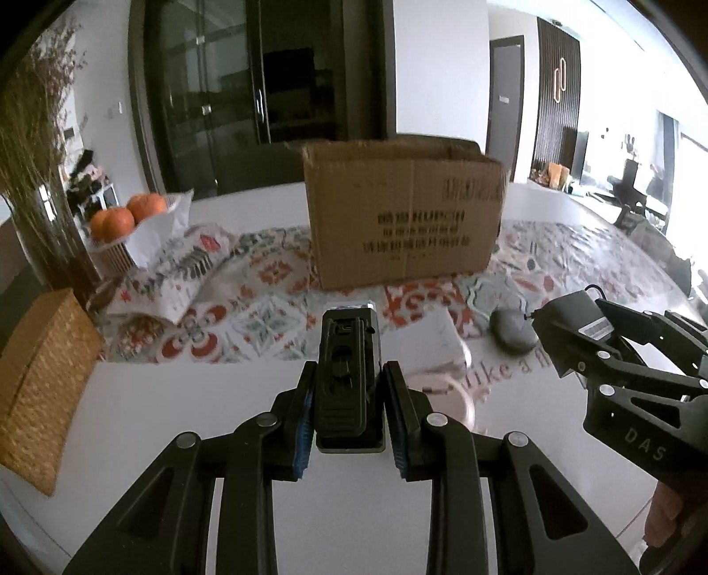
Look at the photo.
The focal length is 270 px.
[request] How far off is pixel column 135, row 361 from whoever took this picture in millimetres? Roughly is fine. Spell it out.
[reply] Two hundred forty-six millimetres.
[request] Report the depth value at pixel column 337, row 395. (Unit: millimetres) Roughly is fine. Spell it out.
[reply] Eighty-nine millimetres.
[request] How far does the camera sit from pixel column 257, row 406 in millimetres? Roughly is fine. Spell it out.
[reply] Two hundred fifteen millimetres.
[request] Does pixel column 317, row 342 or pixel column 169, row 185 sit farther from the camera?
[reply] Pixel column 169, row 185.
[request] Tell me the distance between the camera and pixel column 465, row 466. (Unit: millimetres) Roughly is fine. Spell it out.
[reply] Fifty-three millimetres.
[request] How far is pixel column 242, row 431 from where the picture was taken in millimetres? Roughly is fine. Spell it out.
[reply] Sixty-seven millimetres.
